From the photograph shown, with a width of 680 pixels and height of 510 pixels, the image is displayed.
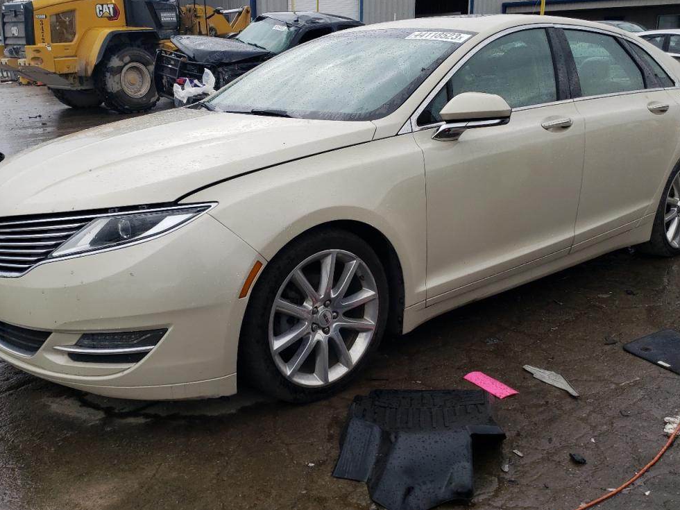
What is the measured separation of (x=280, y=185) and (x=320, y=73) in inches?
48.2

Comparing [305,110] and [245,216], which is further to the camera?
[305,110]

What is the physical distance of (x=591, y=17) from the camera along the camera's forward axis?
102ft

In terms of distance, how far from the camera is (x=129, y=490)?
2541mm

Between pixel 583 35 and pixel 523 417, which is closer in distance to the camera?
pixel 523 417

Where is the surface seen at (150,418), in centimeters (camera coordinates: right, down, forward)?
(-80, 69, 300)

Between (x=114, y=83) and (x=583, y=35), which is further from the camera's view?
(x=114, y=83)

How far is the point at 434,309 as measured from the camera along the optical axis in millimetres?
3412

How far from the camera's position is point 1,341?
9.63ft

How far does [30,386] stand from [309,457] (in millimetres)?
1451

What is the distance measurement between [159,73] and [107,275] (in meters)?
11.3

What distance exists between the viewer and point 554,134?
3.73 metres

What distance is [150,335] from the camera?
2625mm

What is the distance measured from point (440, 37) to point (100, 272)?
2156 mm

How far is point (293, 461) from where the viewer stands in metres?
2.69

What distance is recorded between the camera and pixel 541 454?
270 centimetres

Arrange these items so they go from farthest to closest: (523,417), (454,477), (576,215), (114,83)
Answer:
(114,83) > (576,215) > (523,417) > (454,477)

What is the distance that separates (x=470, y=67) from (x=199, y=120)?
4.57 feet

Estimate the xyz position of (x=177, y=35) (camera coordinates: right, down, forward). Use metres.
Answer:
(-3.67, -4.96, 15.80)

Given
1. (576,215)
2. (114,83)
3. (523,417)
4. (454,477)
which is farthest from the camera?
(114,83)

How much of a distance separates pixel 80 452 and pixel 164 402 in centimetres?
43

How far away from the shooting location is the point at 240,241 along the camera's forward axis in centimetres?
264

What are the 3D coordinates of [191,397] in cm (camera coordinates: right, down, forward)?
(-58, 56, 277)
